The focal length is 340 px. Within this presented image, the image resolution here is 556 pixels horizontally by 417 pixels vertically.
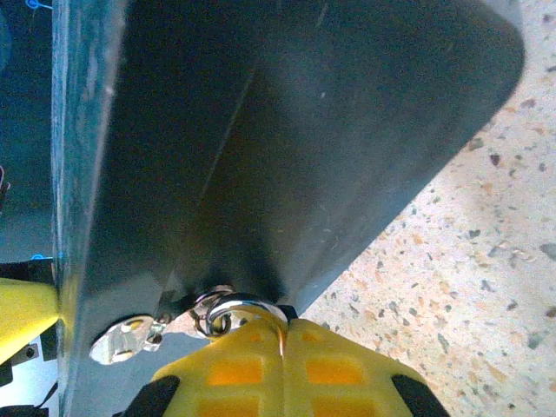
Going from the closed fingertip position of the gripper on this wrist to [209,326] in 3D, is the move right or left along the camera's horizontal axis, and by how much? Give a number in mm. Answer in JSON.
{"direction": "left", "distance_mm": 20}

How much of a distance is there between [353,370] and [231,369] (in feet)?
0.085

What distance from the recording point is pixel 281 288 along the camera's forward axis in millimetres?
104

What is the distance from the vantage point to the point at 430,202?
85 millimetres

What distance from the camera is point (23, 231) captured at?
1.932ft

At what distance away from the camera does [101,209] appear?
0.171 feet

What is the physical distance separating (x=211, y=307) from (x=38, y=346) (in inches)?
7.81

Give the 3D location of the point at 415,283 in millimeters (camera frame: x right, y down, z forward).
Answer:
(36, 19, 88)

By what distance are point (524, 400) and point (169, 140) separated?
0.084 metres

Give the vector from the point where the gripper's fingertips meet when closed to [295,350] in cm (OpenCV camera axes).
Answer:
(0.2, -0.5, -2.0)

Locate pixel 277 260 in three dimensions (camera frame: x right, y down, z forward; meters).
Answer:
(0.000, 0.013, 0.089)

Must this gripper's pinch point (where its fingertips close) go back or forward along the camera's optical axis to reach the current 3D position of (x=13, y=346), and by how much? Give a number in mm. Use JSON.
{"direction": "forward", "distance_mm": 36}

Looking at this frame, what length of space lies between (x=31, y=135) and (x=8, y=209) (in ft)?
0.439

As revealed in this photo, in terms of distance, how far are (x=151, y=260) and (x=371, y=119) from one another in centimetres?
5.0

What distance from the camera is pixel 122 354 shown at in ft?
0.281

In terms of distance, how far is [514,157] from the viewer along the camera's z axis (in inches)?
2.73

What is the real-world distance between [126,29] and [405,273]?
82 mm

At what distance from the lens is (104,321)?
0.075m

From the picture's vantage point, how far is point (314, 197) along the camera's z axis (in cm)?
7.5

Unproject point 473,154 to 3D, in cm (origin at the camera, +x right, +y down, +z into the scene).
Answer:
(4.4, -1.3, 7.6)

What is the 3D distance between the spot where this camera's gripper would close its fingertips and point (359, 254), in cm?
3.3

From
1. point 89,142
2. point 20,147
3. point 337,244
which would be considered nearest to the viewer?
point 89,142

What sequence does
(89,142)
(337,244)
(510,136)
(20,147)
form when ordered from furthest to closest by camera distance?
1. (20,147)
2. (337,244)
3. (510,136)
4. (89,142)

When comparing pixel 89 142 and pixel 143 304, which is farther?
pixel 143 304

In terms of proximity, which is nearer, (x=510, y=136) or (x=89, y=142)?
(x=89, y=142)

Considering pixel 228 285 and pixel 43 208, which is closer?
pixel 228 285

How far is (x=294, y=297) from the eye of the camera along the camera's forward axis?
0.112 meters
